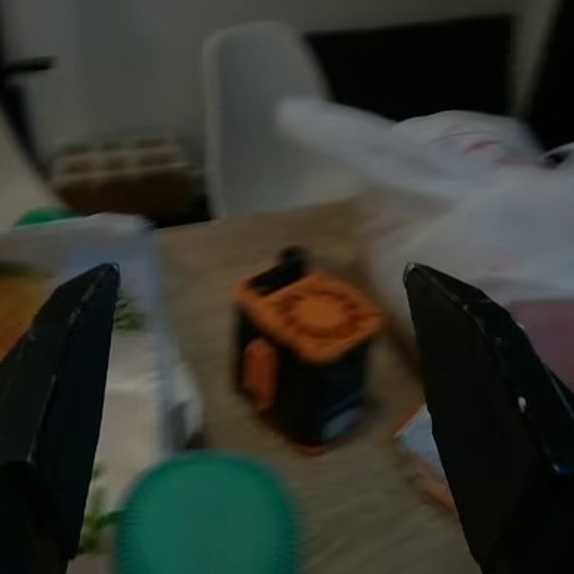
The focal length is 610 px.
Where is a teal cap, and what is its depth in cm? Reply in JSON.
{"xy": [207, 515], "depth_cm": 10.0}
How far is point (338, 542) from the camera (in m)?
0.317
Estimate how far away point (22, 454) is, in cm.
6.7
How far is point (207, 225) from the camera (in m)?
0.597
